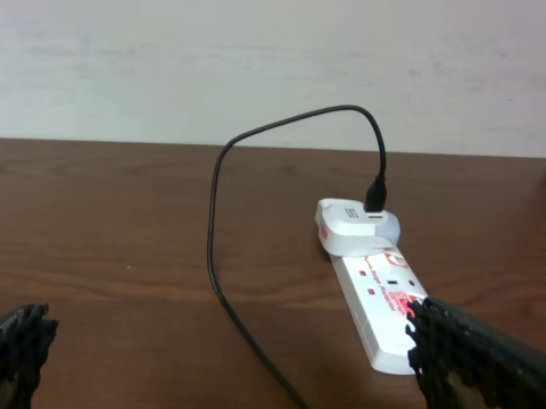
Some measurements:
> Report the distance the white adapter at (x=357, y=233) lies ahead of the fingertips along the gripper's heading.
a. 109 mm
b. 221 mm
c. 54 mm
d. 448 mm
b.
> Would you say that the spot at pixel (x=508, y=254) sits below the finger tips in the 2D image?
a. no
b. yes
a.
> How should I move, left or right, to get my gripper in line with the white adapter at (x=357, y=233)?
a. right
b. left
a.
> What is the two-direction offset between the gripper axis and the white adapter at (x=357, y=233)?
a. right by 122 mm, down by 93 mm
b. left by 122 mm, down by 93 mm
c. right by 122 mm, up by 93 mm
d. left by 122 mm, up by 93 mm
a.
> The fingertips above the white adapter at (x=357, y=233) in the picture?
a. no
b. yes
a.
